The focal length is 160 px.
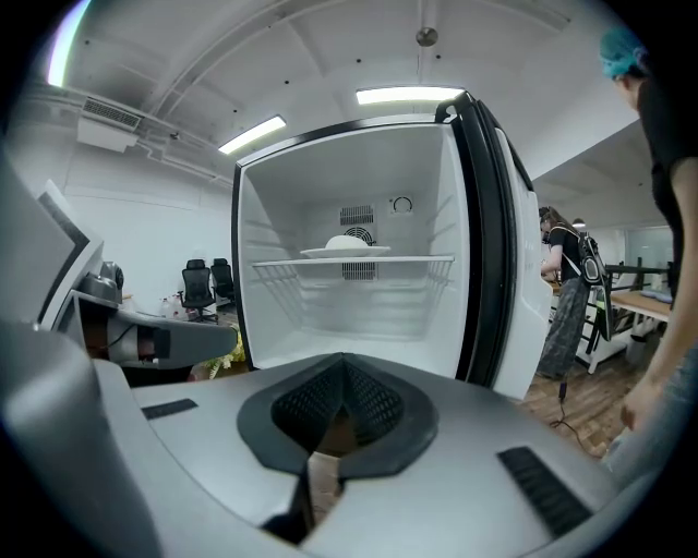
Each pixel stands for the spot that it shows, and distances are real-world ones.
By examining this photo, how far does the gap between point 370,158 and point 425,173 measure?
0.121 metres

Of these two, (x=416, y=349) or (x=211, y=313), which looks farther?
(x=211, y=313)

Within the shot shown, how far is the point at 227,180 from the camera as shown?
2.996 metres

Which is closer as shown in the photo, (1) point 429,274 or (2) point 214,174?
(1) point 429,274

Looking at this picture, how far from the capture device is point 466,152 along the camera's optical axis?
0.163 m

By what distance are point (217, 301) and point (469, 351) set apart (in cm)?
407.2

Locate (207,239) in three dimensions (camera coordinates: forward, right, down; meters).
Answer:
(2.990, -3.094, -0.793)

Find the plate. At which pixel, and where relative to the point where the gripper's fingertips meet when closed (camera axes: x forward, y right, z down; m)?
[345,252], offset (0.157, 0.004, -0.089)

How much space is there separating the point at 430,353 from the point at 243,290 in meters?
0.404

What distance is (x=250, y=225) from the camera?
300 millimetres

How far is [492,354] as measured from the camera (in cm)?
15.0

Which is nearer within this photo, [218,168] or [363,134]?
[363,134]

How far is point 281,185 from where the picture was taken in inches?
13.38

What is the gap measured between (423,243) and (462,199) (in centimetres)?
20.4

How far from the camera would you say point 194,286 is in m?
2.372

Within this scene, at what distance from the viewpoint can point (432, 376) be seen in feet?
0.228

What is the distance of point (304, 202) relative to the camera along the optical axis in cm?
45.4

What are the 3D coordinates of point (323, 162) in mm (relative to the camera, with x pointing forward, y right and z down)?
(276, -45, -212)
